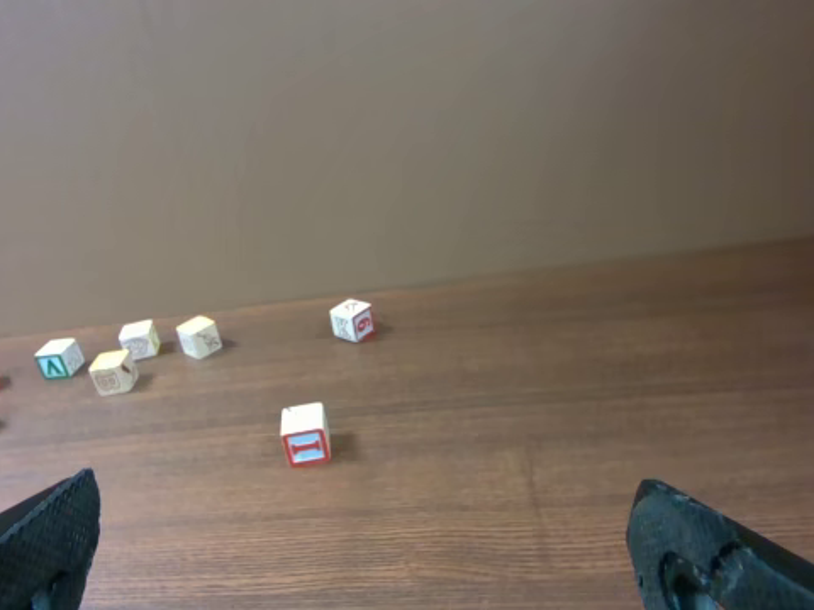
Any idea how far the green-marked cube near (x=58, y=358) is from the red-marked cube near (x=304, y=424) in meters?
0.317
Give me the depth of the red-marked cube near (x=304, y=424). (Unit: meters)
0.383
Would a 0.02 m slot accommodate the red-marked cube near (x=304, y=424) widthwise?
Nope.
